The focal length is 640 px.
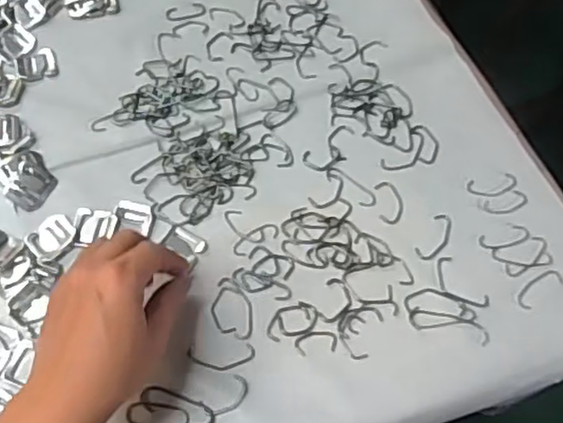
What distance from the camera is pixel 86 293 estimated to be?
1.134 feet

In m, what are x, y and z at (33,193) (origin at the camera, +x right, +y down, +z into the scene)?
(-0.194, -0.013, 0.477)

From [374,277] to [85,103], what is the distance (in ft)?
0.899

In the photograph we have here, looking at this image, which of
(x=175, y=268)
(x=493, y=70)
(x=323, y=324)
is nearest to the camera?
(x=175, y=268)

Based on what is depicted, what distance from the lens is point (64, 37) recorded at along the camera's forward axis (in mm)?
553

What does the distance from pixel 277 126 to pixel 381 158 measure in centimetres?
8.6

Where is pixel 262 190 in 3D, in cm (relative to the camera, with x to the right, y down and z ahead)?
(-1.5, -1.7, 49.6)

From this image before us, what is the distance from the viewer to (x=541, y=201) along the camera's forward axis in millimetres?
505

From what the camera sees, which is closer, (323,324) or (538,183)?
(323,324)

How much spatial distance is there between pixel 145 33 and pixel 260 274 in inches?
9.97

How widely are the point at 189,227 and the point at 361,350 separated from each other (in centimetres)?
14.9

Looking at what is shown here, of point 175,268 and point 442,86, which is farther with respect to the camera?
point 442,86

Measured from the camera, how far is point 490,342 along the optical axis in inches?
17.94

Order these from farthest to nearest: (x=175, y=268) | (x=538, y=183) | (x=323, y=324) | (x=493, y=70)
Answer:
(x=493, y=70)
(x=538, y=183)
(x=323, y=324)
(x=175, y=268)

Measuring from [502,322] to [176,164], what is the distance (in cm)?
25.9

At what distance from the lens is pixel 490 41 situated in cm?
142.4

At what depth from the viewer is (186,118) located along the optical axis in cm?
51.8

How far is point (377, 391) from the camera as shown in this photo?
43.6cm

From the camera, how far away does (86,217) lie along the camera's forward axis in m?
0.473

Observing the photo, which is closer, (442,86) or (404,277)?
(404,277)

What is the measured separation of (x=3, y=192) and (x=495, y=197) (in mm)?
378

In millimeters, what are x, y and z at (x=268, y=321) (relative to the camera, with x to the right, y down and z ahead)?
(-10, 76, 450)

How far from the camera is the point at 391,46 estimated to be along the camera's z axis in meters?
0.564
